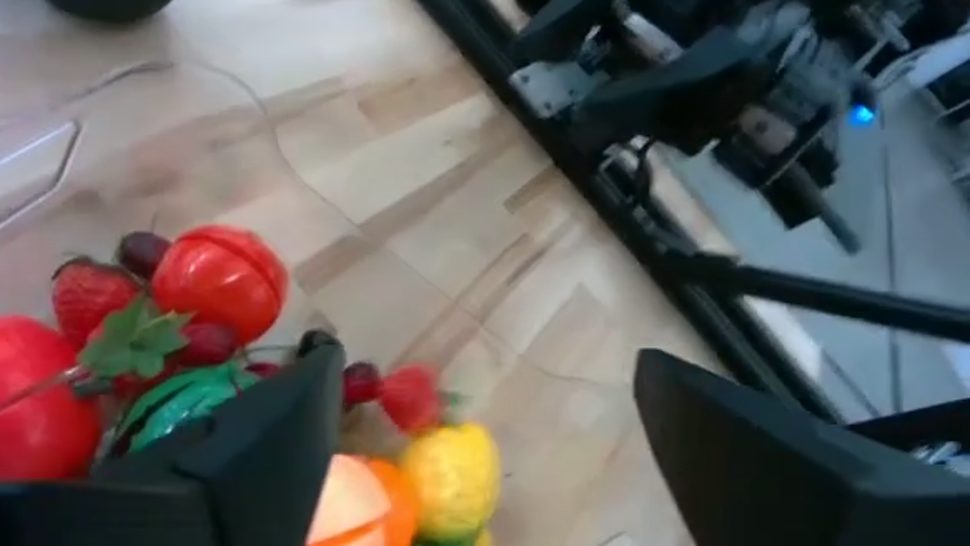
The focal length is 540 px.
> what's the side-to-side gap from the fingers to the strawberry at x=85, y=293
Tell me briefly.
About 14.5 centimetres left.
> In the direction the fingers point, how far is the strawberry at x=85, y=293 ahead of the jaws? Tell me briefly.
Approximately 9.1 centimetres.
